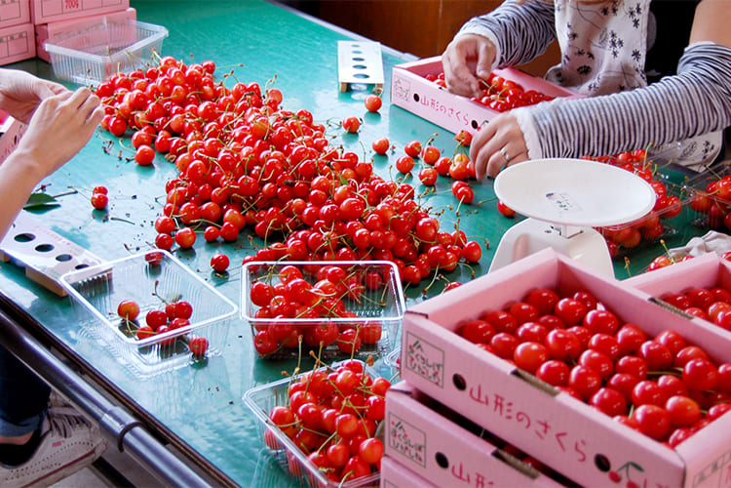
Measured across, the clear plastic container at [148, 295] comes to 128 millimetres.
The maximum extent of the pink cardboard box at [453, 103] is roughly 265 millimetres.
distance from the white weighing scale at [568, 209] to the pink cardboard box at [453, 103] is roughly 526 millimetres
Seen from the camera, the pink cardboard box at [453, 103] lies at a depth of 1510 millimetres.
